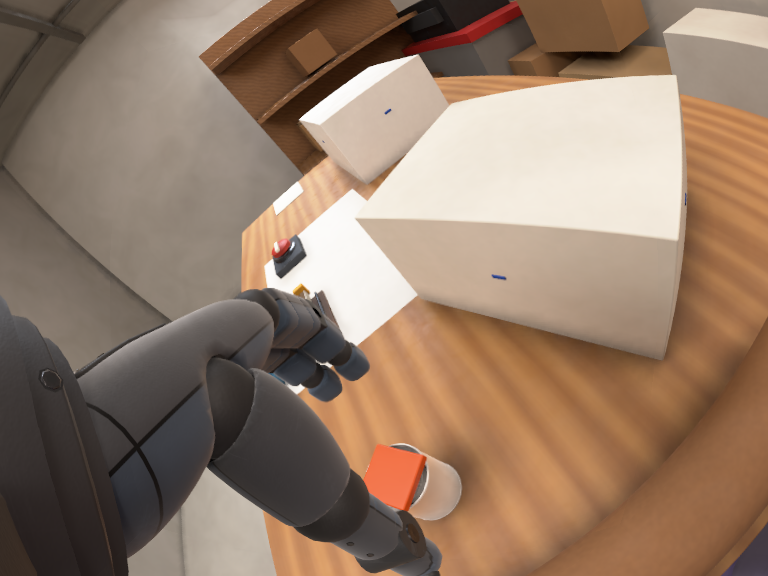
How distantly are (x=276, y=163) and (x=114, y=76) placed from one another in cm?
158.6

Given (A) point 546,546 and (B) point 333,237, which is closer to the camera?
(A) point 546,546

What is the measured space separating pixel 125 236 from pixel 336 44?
2274mm

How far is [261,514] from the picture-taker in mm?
1323

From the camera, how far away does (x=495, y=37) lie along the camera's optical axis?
150.5cm

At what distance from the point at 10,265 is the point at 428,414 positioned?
9.341 ft

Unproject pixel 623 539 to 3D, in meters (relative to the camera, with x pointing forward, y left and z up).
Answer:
(0.150, -0.159, -0.167)

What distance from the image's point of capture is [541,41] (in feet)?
4.494

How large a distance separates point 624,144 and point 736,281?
0.734 ft

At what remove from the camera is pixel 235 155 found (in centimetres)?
246.3

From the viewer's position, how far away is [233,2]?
6.011 ft

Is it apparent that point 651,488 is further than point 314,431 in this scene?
Yes

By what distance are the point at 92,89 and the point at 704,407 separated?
11.099 ft

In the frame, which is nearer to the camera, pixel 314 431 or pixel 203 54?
pixel 314 431

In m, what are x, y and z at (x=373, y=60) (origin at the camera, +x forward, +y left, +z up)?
(2.114, 0.074, 1.611)

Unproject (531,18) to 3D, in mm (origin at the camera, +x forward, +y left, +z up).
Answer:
(1285, -745, 1361)

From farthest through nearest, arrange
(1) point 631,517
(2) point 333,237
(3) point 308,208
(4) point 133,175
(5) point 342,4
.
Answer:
1. (4) point 133,175
2. (5) point 342,4
3. (3) point 308,208
4. (2) point 333,237
5. (1) point 631,517

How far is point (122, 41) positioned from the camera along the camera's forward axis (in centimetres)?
163.4

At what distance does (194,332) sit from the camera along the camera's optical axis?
69mm

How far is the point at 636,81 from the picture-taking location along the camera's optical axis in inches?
11.28

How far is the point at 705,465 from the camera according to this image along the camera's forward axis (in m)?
0.141

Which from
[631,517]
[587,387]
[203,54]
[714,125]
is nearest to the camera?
[631,517]

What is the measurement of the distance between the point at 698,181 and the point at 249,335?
23.27 inches
